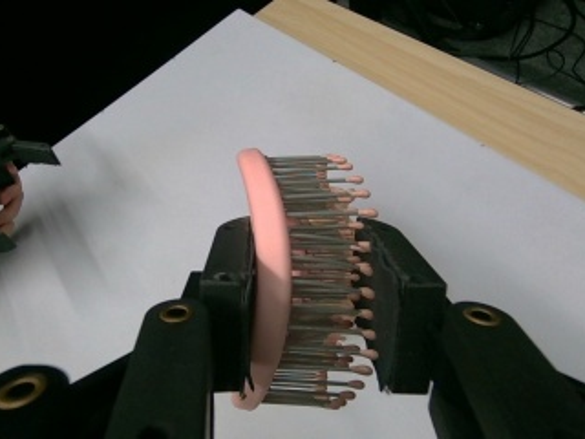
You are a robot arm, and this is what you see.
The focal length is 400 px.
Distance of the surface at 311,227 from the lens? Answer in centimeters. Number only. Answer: 10.3
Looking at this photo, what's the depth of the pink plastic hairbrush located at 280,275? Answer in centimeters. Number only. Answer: 8.5
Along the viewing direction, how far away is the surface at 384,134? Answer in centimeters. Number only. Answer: 40.6
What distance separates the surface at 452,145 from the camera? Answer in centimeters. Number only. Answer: 38.3
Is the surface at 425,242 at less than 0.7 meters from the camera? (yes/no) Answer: yes
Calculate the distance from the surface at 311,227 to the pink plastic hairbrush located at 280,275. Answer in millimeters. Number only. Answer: 22
